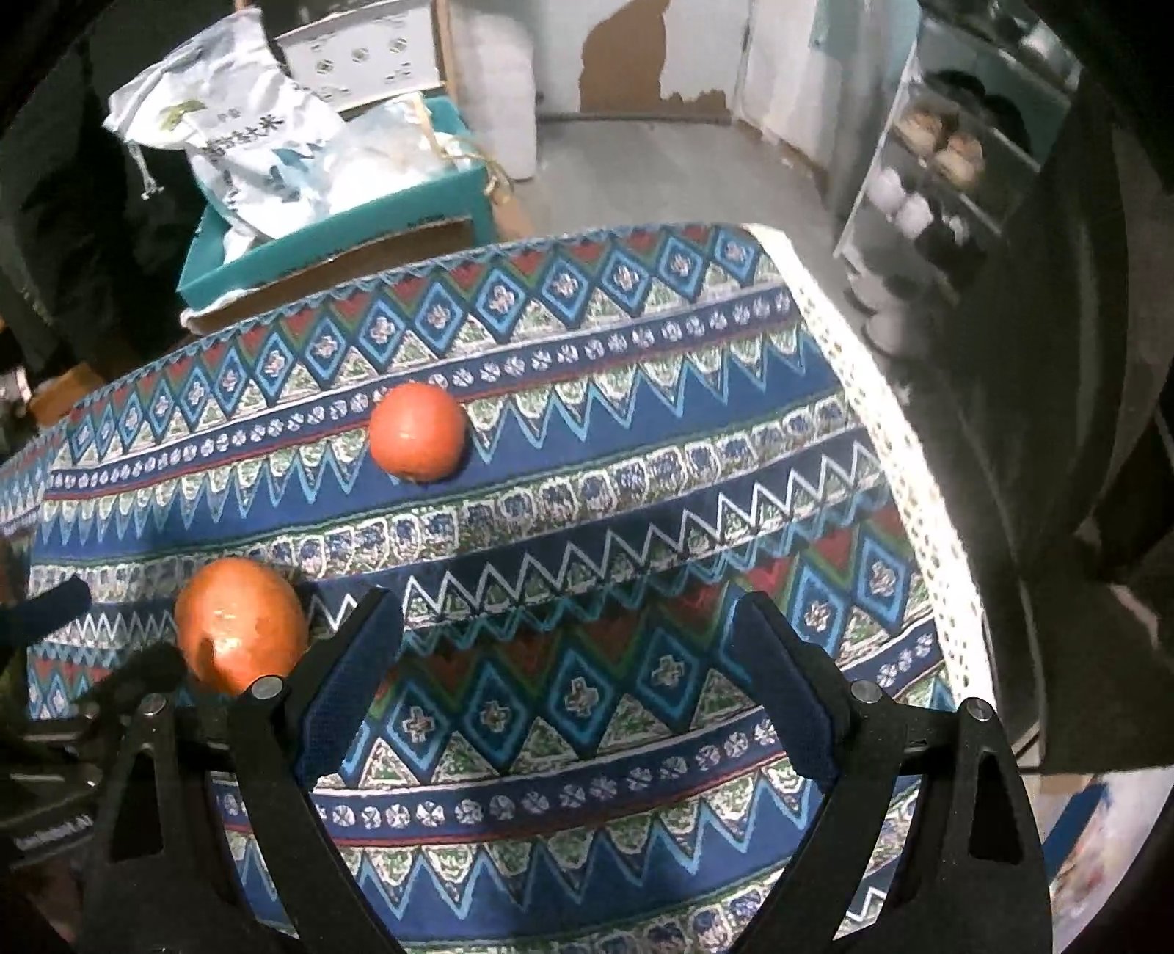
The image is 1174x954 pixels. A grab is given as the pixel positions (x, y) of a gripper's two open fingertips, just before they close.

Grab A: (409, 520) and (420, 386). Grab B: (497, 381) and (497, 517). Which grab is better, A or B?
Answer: A

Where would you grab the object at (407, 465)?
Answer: [[368, 487], [484, 410]]

